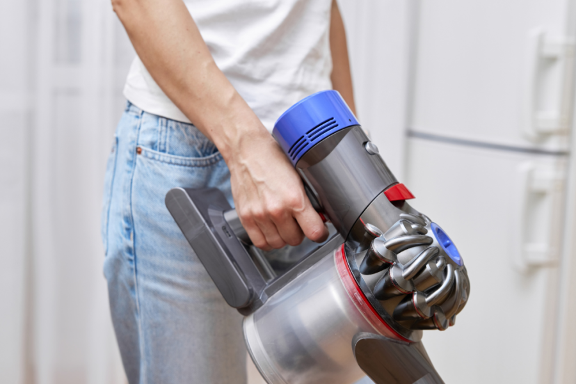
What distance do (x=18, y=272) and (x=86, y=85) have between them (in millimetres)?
518

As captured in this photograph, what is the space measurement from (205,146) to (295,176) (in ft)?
0.42

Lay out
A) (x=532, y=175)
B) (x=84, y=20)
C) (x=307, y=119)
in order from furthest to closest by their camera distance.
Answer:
(x=84, y=20) → (x=532, y=175) → (x=307, y=119)

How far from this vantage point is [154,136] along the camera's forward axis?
62 cm

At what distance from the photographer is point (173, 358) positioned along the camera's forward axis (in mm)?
641

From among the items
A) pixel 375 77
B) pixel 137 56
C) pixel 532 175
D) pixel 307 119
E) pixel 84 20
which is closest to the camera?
pixel 307 119

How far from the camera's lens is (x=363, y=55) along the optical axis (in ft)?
5.41

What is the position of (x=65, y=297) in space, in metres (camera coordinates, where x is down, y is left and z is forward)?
(0.29, 0.62, 1.51)

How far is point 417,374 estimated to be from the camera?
1.68 feet

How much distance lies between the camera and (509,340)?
1.26m

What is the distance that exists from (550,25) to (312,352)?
0.93m

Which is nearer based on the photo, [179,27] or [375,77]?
[179,27]

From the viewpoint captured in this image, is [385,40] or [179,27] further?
[385,40]

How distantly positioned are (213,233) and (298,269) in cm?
10

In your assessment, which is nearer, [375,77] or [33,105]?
[33,105]

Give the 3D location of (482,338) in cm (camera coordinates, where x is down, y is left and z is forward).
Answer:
(36, -48, 134)

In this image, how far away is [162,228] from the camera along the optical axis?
63 centimetres

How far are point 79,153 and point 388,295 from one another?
3.87 ft

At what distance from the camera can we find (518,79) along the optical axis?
3.95 ft

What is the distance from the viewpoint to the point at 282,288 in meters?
0.56

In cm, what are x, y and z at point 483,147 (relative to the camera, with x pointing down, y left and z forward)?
(-11, -47, 131)

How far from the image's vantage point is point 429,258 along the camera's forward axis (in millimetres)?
471

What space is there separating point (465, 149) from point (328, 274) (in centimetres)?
96
